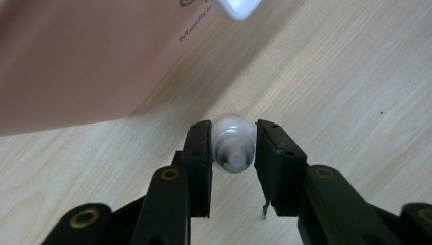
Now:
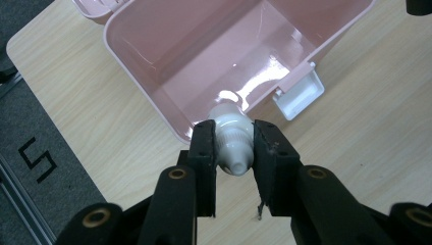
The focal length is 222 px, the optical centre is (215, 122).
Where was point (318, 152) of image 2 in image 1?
[308, 103]
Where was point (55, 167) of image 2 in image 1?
out of view
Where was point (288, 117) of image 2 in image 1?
[236, 13]
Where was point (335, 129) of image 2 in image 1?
[335, 57]
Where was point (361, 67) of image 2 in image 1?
out of view
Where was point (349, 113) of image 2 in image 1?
[359, 25]
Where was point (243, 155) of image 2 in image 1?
moved
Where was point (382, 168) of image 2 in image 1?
[415, 116]
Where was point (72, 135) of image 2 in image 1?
out of view
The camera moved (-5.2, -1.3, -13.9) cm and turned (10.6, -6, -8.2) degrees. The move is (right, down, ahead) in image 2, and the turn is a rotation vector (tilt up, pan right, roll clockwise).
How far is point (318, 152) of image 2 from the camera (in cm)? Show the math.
Match in image 1: (308, 103)
Lens distortion: small
Without the rotation = (308, 103) rotated by (-10.6, 6, 8.2) degrees = (336, 160)
Shift in x = 336 − 318 = 18 px
Pixels from centre = 336 − 215 = 121 px
Depth = (focal length × move right − pixels from centre × move ahead) ÷ shift = (222 × (-5.2) − 121 × (-13.9)) ÷ 18 = (-1154.4 − (-1681.9)) ÷ 18 = 527.5 ÷ 18 = 29.3 cm
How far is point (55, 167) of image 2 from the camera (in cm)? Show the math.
Match in image 1: out of view, so can't triangulate
Depth ≈ 99.1 cm
